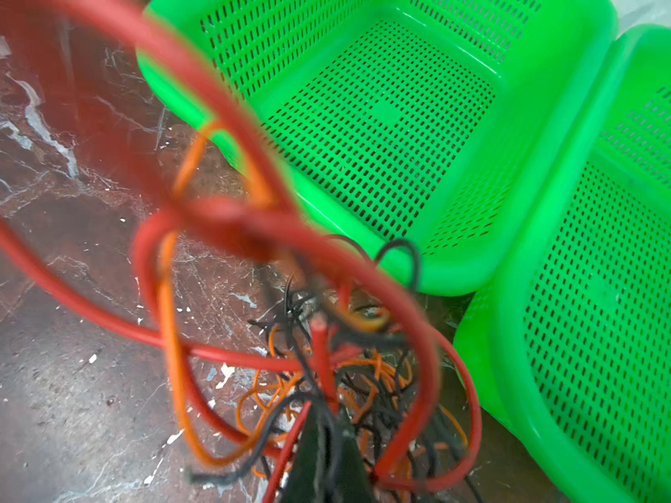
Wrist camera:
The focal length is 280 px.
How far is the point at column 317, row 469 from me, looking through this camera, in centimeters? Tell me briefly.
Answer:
7 centimeters.
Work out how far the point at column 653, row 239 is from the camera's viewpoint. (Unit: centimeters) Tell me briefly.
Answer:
Depth: 31 centimeters.
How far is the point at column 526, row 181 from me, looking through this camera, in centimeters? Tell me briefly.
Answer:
18 centimeters from the camera.
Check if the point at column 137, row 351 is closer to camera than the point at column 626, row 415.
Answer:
yep
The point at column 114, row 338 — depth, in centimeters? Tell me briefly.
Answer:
About 19 centimeters.
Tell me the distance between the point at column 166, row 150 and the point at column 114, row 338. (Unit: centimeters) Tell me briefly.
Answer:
roughly 15 centimeters
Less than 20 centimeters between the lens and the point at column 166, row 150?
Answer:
nope
